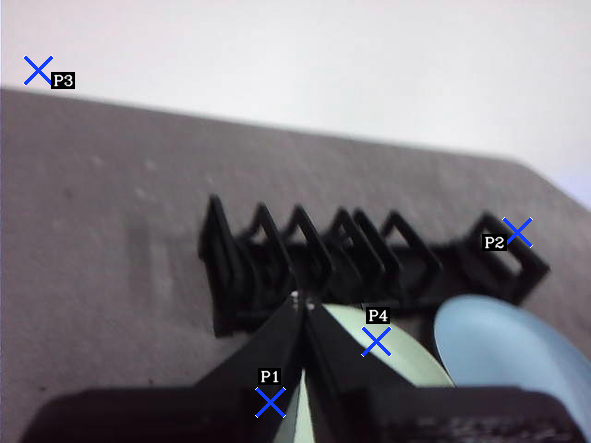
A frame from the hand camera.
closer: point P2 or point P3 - point P3
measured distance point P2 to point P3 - 79.4 centimetres
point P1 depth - 7.7 centimetres
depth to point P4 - 41.9 centimetres
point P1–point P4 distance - 36.1 centimetres
